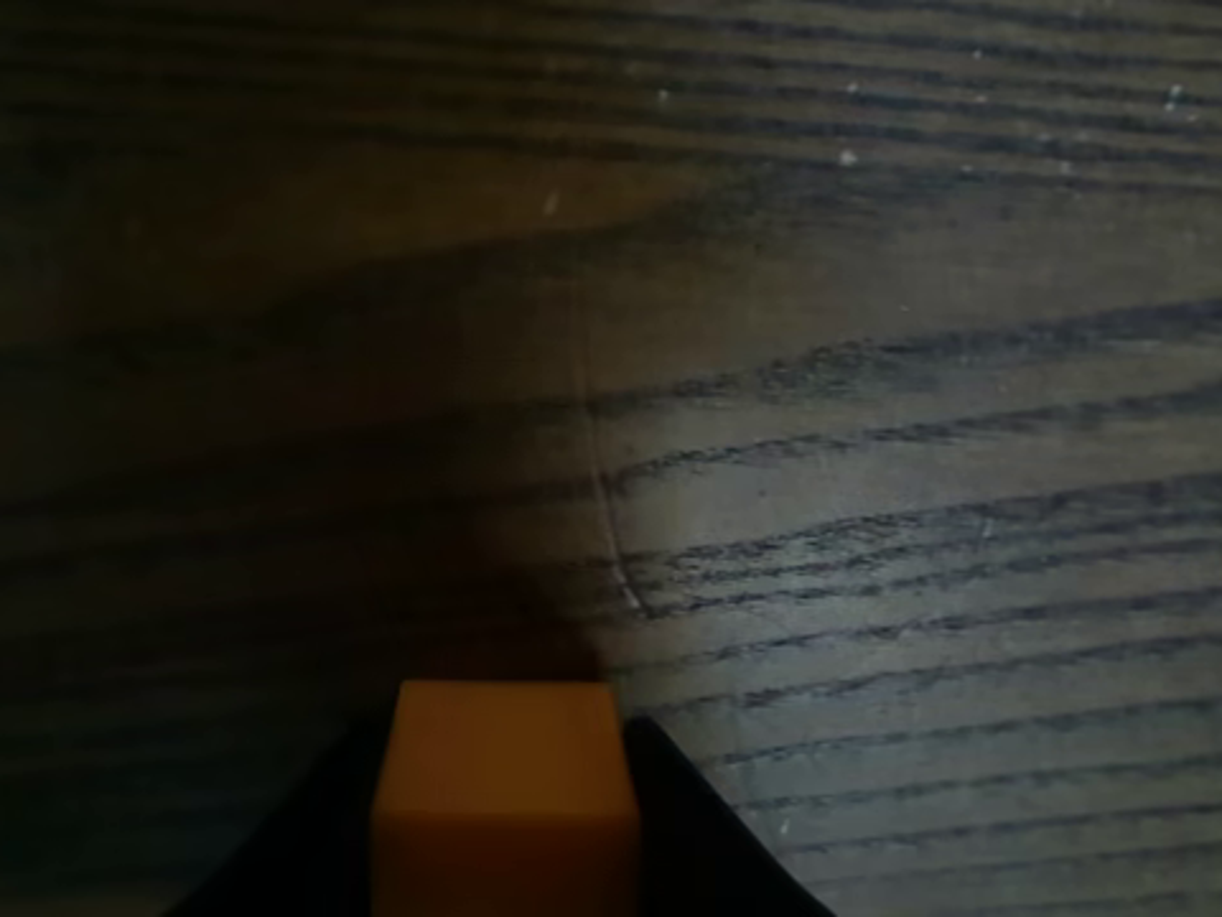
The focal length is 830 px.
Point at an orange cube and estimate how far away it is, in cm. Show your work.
Pixel: (502, 813)
Edge pixels: (375, 798), (632, 798)
Size in pixels = 632 - 375 = 257 px
Physical size ≈ 2.5 cm
Depth = focal length · physical size / size in pixels = 830 · 2.5 / 257 = 8.1 cm
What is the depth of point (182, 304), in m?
0.090
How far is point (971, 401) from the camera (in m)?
0.097
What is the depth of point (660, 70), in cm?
8.7
